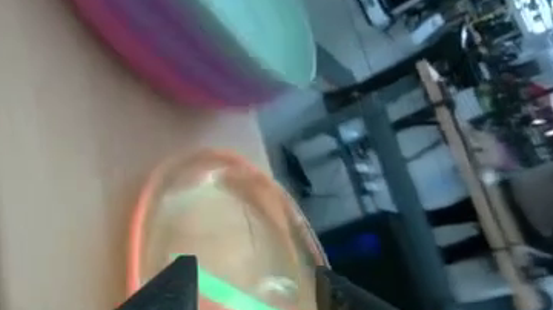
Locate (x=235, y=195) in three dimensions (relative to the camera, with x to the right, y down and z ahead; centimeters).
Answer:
(-2.0, 2.0, 24.3)

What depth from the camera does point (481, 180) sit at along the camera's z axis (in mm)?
2575

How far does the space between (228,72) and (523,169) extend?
307.0 centimetres

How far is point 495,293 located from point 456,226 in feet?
1.21

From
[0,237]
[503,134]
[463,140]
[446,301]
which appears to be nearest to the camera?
[0,237]

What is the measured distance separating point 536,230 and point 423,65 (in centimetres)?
112.2

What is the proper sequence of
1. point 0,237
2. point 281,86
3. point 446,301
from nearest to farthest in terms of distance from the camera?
point 0,237
point 281,86
point 446,301

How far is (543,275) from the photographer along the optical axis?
8.793ft

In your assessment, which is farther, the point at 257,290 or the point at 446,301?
the point at 446,301

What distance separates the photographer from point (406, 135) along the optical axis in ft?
9.62

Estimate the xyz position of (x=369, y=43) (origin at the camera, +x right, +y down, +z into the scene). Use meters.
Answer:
(0.870, -1.064, 5.069)

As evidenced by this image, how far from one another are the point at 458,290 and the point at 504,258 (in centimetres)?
30.8

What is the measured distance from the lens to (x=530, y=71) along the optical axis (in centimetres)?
431.7

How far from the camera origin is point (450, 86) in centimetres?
267.6

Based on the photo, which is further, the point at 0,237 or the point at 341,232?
the point at 341,232

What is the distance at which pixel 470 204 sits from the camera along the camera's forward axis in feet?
8.91

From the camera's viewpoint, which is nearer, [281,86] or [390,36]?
[281,86]

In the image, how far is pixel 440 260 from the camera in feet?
8.21

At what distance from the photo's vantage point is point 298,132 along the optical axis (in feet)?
10.34

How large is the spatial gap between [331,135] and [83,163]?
2971 millimetres

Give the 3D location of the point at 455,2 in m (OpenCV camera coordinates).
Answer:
(1.602, -1.383, 4.916)

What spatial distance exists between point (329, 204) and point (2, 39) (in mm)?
2692

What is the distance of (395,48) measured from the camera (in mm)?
5109
